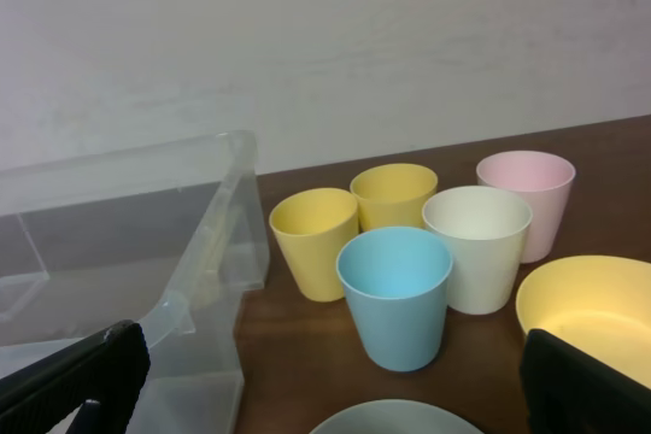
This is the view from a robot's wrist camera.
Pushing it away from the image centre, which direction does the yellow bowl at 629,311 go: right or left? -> right
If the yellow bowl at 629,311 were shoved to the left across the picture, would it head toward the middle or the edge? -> the middle
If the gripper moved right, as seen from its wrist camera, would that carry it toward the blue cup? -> yes
